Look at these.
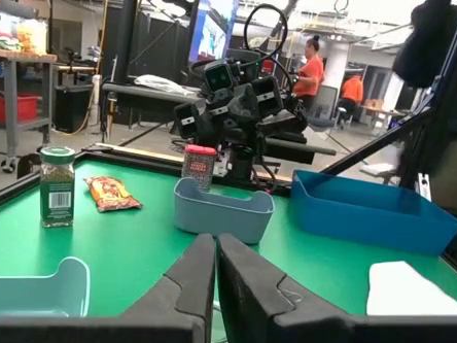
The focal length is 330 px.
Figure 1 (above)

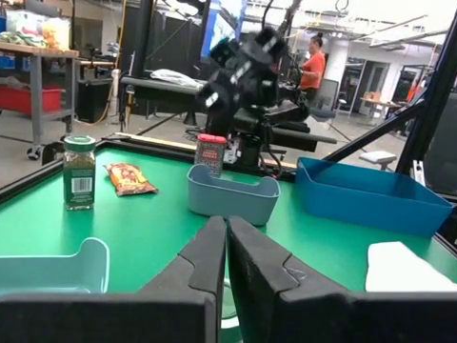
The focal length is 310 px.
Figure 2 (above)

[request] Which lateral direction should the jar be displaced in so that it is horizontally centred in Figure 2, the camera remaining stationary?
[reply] right
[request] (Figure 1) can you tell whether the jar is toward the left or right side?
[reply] left
